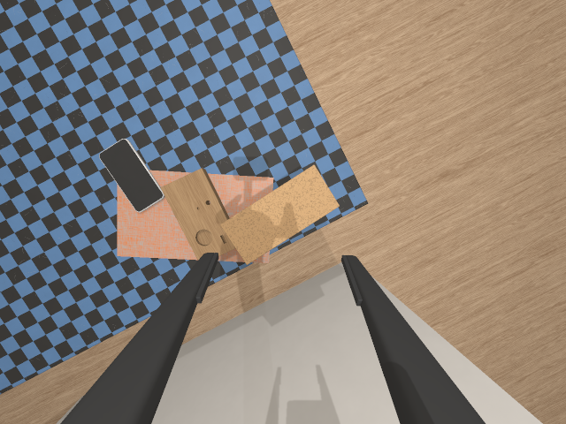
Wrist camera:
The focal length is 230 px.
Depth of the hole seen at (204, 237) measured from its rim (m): 0.01
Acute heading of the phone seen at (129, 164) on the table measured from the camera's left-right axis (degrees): 58
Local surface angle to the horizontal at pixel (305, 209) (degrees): 0
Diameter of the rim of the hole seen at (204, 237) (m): 0.04
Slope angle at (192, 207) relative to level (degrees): 1
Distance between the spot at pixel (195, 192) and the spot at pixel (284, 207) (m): 0.22
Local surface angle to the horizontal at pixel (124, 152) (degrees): 0
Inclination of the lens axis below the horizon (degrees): 85
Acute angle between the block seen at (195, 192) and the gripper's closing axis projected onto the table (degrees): 64
